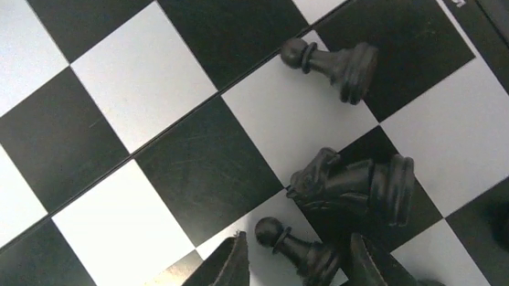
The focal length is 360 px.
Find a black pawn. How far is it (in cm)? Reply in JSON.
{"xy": [315, 260], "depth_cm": 8.5}
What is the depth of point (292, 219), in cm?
10.0
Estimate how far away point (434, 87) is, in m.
0.10
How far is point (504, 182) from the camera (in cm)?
9.6
